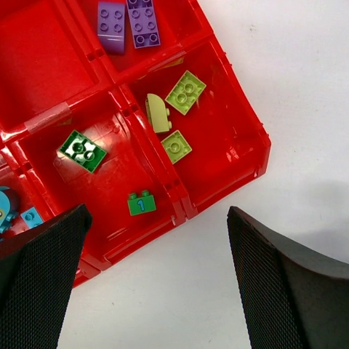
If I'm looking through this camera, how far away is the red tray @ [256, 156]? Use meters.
Maybe 0.348 m.

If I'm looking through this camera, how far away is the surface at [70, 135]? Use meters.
Maybe 0.332 m.

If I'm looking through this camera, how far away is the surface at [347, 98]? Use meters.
Maybe 0.419 m.

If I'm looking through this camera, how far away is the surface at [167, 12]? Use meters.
Maybe 0.348 m.

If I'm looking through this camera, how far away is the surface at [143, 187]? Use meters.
Maybe 0.366 m.

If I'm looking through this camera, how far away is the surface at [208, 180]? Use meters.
Maybe 0.380 m.

